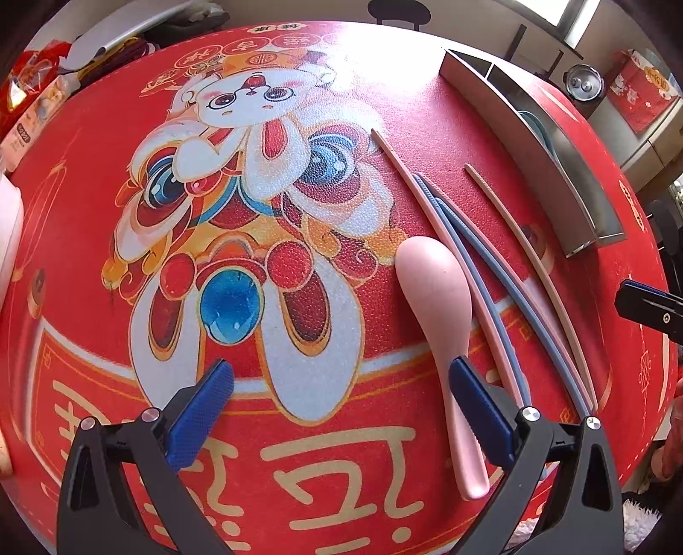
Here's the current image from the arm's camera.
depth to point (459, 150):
17.9 cm
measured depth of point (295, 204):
14.6 cm
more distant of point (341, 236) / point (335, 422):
point (341, 236)
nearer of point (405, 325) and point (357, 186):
point (405, 325)
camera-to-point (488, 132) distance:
19.7 cm
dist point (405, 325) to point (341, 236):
5.8 cm
